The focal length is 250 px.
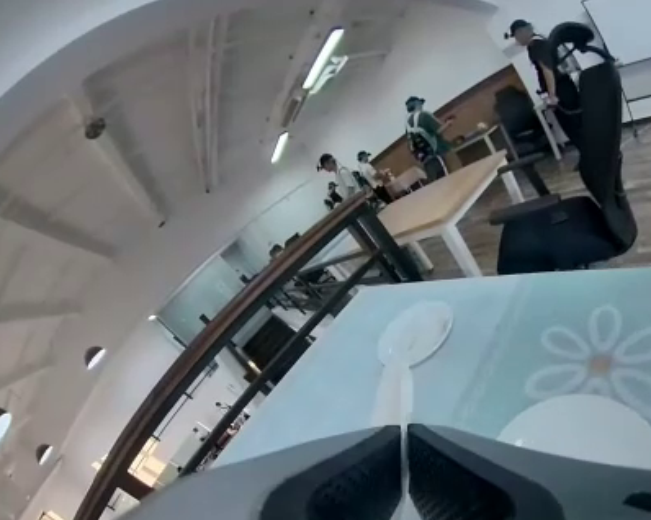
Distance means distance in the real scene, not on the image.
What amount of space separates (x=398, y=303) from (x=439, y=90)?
183.12 inches

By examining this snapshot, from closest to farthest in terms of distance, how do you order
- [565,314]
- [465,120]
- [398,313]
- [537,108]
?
1. [565,314]
2. [398,313]
3. [537,108]
4. [465,120]

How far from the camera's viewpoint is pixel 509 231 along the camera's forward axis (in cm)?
98.8

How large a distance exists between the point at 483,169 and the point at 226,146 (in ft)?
17.152

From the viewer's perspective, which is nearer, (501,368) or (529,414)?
(529,414)

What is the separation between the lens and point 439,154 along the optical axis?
292.4 cm

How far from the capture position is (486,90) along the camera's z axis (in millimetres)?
3027

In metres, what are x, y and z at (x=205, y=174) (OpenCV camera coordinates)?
(-2.608, -1.853, 5.381)

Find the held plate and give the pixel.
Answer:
[396, 390]

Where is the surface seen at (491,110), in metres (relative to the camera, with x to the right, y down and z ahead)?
(2.399, -2.515, 3.134)

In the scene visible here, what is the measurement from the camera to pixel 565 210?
0.796 metres

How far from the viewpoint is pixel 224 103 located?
12.608 feet

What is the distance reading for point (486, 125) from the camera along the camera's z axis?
3.181 meters

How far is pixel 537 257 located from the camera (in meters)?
0.707

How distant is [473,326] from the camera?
0.997 feet

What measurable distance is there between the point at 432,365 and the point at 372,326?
0.230 meters

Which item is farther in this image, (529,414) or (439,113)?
(439,113)

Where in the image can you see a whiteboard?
(646,20)

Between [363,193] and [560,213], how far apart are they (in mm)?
897
